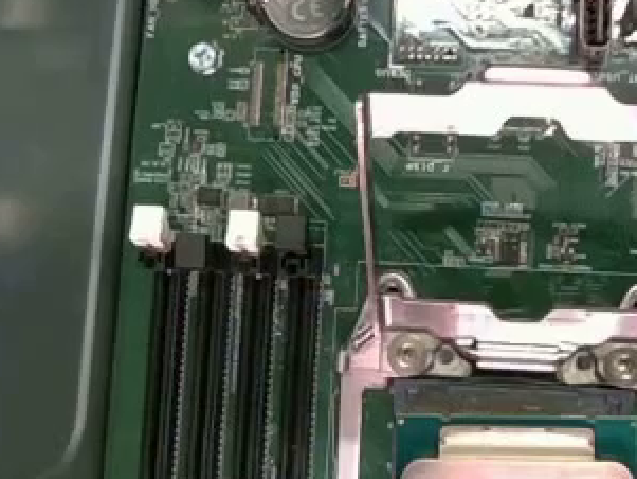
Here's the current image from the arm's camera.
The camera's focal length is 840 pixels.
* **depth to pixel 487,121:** 14 cm.
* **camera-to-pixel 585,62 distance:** 18 cm.
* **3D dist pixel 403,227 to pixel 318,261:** 2 cm.
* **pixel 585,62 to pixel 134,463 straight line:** 13 cm.
